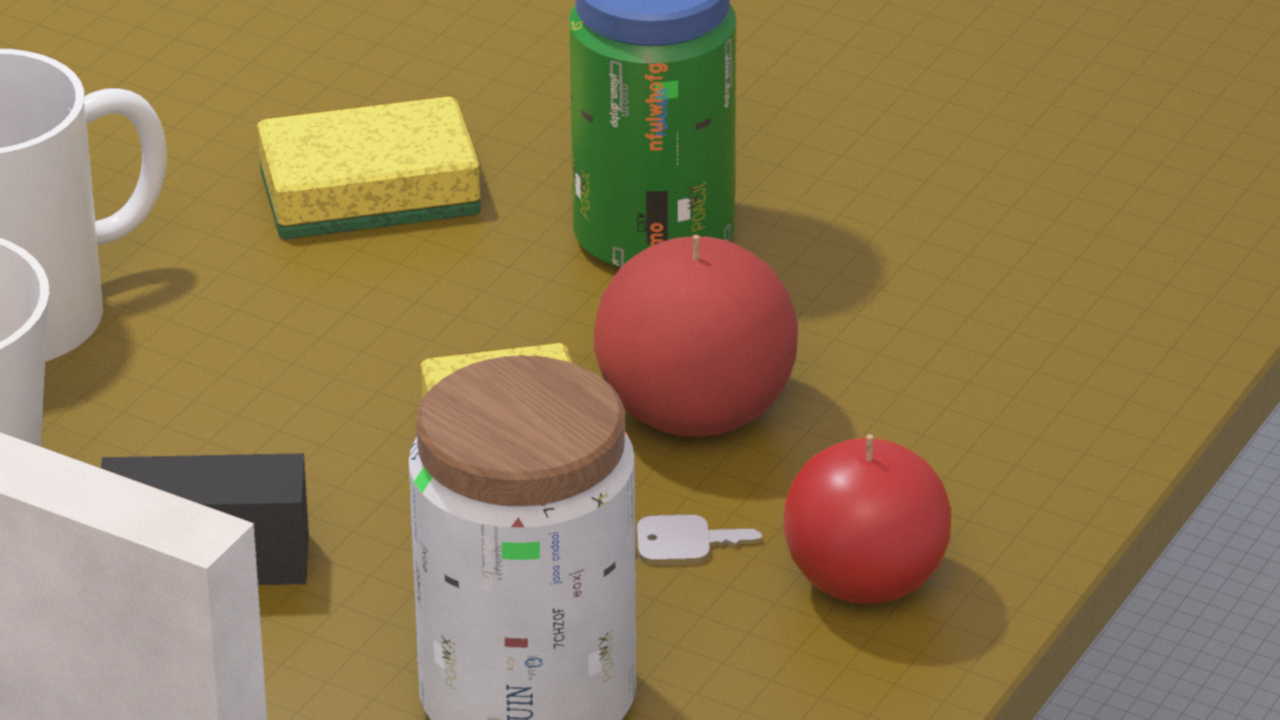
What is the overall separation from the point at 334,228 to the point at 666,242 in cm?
18.6

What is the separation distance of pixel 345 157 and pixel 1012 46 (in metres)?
0.314

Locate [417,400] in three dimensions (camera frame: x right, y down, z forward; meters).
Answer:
(-0.088, 0.016, 1.838)

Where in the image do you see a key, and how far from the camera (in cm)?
(684,539), 175.9 cm

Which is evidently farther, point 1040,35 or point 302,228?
point 1040,35

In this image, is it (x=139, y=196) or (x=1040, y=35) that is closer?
(x=139, y=196)

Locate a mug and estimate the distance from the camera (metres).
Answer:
[62,184], 1.824 metres

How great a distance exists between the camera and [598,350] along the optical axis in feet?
5.898

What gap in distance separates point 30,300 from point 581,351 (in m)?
0.244

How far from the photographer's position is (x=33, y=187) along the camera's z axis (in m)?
1.813

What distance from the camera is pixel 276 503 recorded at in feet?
5.645

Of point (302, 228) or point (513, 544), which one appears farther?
point (302, 228)

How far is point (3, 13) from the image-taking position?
2.078 meters

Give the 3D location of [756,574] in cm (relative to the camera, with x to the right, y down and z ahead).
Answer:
(4.4, 8.1, 174.6)

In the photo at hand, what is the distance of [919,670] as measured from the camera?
1.700 m

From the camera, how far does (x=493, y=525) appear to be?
1594 mm

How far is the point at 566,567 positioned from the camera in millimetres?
1608

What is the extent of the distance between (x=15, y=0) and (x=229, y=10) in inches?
3.83

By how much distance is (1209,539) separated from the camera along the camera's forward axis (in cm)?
279.6
